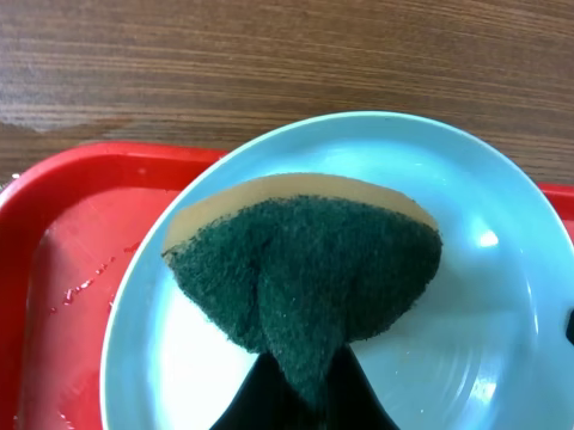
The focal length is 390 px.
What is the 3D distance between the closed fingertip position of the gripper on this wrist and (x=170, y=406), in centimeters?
8.5

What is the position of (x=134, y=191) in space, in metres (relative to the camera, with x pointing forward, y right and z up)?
(0.154, -0.059, 0.009)

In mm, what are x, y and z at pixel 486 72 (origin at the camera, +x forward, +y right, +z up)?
(189, 100, 72)

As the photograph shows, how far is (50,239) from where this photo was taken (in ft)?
0.487

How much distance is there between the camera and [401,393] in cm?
16.6

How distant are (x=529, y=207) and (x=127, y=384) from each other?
0.173 meters

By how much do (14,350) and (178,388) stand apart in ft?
0.195

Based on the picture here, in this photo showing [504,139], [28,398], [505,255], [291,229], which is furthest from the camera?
[504,139]

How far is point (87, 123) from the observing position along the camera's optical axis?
156 millimetres

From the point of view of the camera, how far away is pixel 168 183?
154mm

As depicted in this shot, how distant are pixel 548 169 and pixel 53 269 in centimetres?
23.1

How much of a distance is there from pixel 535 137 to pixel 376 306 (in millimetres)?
167

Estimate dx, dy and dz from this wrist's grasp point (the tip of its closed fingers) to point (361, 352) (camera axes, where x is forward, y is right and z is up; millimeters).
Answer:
(69, 28, -25)

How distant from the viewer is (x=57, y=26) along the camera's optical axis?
0.156m

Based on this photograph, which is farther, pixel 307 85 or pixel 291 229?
pixel 307 85

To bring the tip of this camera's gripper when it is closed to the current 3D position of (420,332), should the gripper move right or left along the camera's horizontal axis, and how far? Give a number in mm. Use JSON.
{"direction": "right", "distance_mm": 55}

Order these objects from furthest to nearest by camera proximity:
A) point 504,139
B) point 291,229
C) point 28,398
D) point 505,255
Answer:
1. point 504,139
2. point 505,255
3. point 28,398
4. point 291,229

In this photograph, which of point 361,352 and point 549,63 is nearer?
point 361,352

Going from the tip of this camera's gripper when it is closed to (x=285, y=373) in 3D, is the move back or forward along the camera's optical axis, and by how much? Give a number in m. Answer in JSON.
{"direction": "back", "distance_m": 0.018}

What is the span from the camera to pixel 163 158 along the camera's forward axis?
0.469ft

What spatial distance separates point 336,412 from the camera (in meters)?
0.060

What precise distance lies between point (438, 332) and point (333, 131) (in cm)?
10.2

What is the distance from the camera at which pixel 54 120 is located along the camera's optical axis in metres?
0.154

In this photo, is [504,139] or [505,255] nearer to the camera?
[505,255]

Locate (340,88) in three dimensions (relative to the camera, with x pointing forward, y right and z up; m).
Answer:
(0.175, 0.024, 0.057)

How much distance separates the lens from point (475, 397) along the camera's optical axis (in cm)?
17.1

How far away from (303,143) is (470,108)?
0.325ft
